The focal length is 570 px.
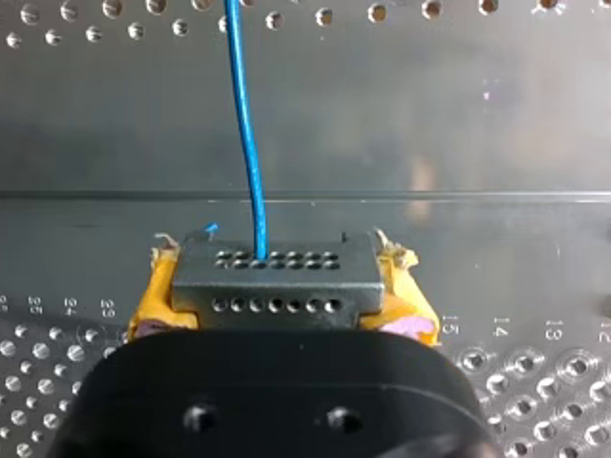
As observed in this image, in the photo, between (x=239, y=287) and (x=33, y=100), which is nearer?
(x=239, y=287)

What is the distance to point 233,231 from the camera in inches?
10.02

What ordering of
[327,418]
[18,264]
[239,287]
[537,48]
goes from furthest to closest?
[18,264] > [537,48] > [239,287] > [327,418]

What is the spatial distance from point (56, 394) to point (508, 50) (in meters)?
0.264

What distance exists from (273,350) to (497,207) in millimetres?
161

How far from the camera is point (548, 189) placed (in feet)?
0.738

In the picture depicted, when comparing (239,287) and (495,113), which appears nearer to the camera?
(239,287)

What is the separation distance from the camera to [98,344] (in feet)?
0.918

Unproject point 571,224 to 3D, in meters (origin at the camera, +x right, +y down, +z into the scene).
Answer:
(0.102, -0.002, 0.226)

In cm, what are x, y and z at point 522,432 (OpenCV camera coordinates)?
(9.1, 8.6, 24.6)

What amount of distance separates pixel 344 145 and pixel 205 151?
0.061 m

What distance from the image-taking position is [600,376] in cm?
23.6

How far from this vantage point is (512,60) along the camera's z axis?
218 mm

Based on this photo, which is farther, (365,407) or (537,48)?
(537,48)

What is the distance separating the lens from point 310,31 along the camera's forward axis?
0.230 meters

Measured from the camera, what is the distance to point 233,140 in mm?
245

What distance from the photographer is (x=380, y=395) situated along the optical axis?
0.083m

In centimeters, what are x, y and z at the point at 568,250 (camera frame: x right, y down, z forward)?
(10.1, 0.9, 22.8)

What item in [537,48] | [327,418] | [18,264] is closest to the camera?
[327,418]

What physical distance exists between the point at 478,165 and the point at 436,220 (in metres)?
0.027

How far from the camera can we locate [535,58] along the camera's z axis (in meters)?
0.216

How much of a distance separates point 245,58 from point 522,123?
0.365 ft

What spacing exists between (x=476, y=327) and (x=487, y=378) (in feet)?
0.077
